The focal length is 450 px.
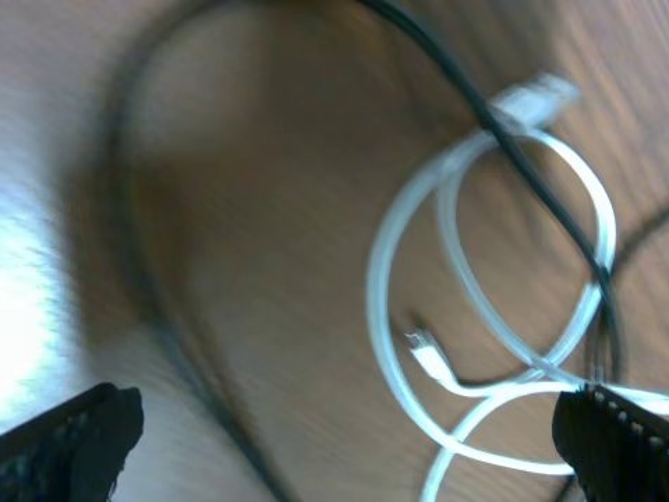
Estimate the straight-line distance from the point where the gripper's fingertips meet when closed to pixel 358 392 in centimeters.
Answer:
6.8

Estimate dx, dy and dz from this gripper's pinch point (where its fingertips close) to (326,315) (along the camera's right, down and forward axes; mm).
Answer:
(-5, -13, 55)

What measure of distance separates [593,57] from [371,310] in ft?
0.41

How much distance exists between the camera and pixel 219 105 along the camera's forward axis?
4.92 inches

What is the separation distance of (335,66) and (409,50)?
25 millimetres

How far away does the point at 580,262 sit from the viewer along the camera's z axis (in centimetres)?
18.5

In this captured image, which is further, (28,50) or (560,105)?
(560,105)

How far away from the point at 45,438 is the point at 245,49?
0.10 m

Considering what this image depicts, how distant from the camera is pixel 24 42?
10.8 centimetres

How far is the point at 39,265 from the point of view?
11.9cm

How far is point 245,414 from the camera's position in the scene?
0.15 m

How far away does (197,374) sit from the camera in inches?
5.48

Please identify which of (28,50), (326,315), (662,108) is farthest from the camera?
(662,108)

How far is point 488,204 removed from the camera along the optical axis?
0.16 m

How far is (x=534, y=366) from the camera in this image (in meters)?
0.19

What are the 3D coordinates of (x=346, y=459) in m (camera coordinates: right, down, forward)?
(0.004, 0.077, 0.166)

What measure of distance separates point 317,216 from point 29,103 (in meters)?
0.08

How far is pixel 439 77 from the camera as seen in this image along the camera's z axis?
5.73 inches

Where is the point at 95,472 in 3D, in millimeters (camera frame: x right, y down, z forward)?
(-45, 42, 86)

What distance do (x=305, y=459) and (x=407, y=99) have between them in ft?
0.42

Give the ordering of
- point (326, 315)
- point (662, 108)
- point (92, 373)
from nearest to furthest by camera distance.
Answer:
1. point (92, 373)
2. point (326, 315)
3. point (662, 108)

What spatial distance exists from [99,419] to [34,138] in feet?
0.23

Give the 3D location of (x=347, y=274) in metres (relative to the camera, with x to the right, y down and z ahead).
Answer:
(0.004, 0.008, 0.150)

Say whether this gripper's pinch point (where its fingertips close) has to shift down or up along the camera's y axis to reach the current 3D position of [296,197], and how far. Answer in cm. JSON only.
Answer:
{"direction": "up", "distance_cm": 5.0}

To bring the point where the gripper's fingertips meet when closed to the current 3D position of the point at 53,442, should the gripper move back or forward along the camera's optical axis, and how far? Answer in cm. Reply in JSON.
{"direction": "back", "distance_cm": 2.1}

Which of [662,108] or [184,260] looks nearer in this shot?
[184,260]
